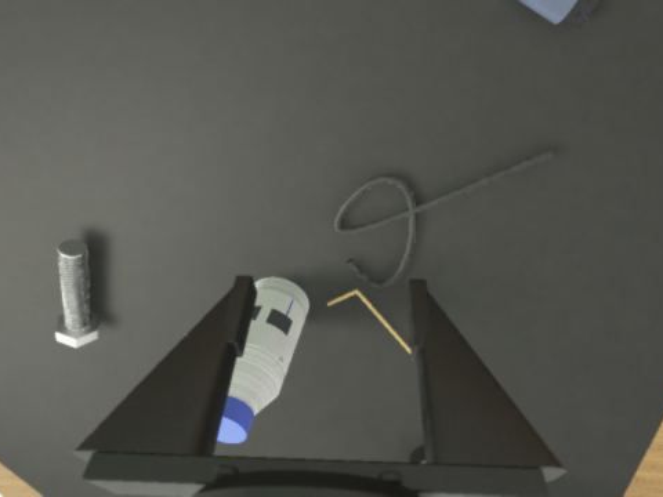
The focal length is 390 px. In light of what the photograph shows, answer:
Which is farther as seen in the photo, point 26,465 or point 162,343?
point 26,465

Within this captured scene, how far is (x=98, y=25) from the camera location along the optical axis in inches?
8.71

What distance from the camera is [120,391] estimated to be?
46.2cm

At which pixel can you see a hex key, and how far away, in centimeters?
(375, 312), 30.3 centimeters

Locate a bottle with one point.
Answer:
[264,355]

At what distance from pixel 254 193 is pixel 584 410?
0.33 metres

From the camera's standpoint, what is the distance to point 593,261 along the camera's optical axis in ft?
0.79

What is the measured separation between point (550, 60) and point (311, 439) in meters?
0.42

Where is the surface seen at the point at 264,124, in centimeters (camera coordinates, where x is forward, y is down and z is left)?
(23.5, -7.4, 3.9)

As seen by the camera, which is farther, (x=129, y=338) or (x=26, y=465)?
(x=26, y=465)

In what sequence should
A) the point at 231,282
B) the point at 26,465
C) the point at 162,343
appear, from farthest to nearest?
the point at 26,465, the point at 162,343, the point at 231,282

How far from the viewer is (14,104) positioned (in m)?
0.26

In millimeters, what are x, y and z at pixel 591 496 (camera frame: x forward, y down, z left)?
(401, 263, -277)

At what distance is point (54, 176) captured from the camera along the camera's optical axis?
0.956 feet

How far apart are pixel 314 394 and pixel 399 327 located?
134 mm

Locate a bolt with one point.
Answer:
[75,296]

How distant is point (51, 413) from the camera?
53.4 cm

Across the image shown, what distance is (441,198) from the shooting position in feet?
0.77

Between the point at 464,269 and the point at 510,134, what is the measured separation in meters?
0.10

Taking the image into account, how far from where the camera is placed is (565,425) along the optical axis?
1.121ft
